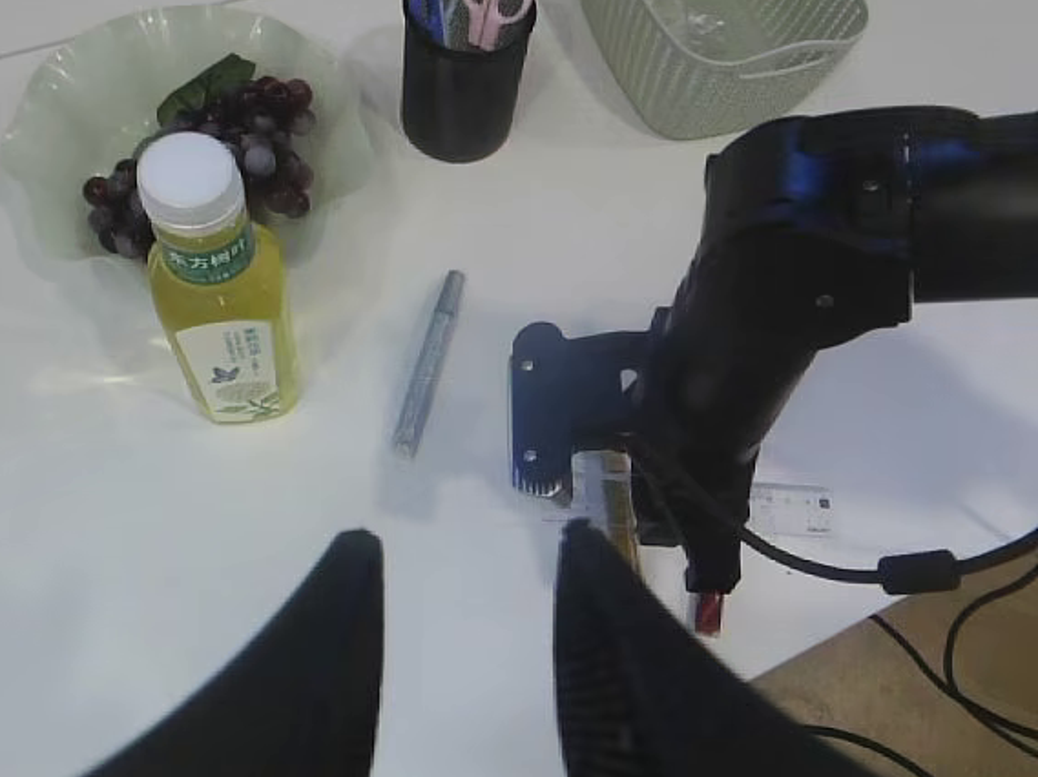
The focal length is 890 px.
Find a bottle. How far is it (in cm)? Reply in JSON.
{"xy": [217, 294], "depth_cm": 40.6}
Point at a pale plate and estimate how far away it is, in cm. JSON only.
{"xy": [55, 112], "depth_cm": 55.3}
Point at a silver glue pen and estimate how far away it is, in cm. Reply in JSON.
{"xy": [427, 363], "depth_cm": 54.5}
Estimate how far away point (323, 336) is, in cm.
55.8
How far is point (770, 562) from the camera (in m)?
0.521
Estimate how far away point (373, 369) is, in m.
0.551
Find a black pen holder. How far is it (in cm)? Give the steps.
Location: (469, 86)
Opposite edges: (404, 59), (525, 61)
Size in the image = √((525 - 404)² + (61 - 59)²) = 121 px
Physical size ≈ 7.5 cm
Depth = focal length × physical size / size in the image = 890 × 7.5 / 121 = 55.2 cm
